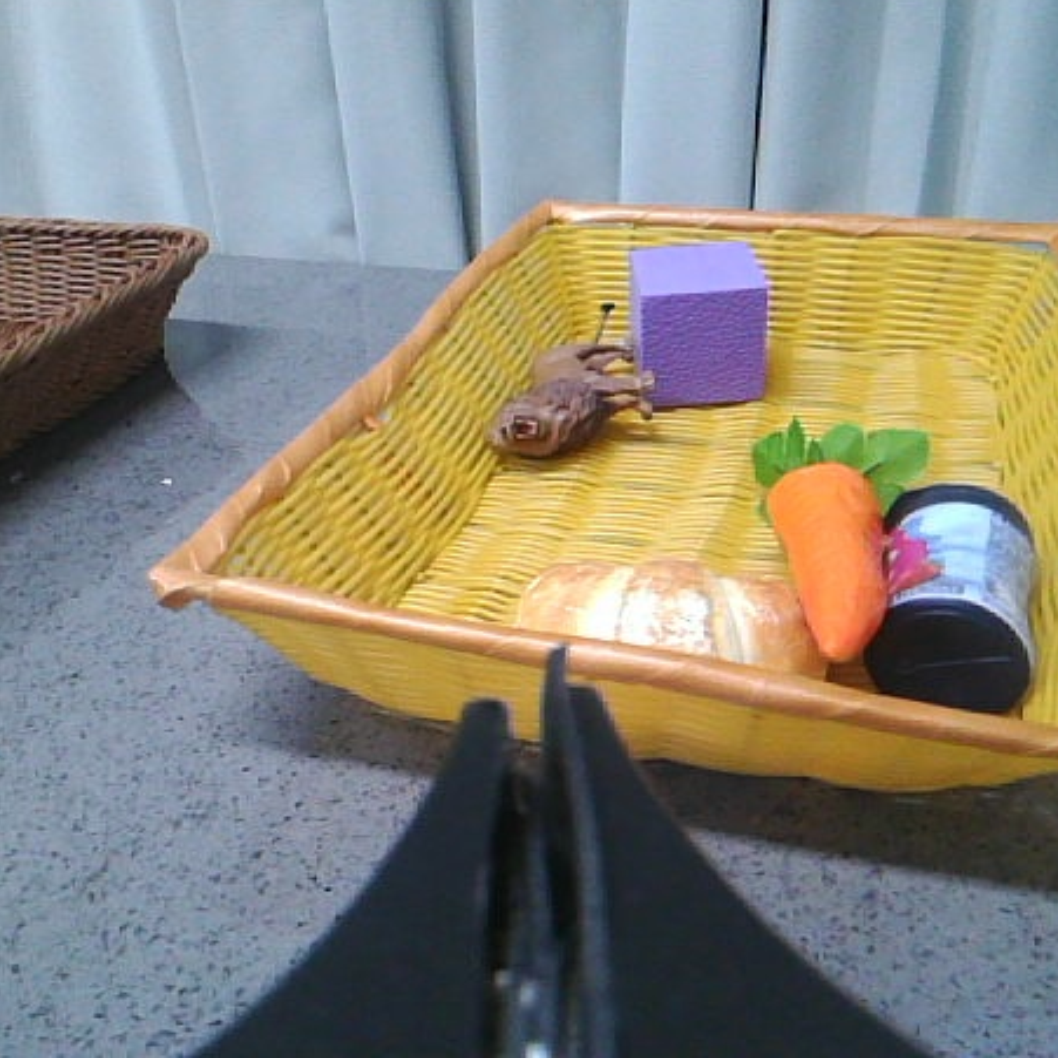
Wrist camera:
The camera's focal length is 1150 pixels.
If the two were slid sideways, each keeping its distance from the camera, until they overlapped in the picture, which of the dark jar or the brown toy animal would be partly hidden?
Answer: the brown toy animal
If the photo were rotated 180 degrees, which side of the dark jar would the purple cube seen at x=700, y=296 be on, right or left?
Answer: right
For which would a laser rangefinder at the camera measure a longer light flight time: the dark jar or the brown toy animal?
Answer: the brown toy animal
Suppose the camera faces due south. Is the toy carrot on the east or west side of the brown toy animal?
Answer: west
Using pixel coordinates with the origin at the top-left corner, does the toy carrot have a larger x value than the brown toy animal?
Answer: yes
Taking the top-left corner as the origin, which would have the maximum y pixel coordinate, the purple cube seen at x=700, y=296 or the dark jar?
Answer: the dark jar
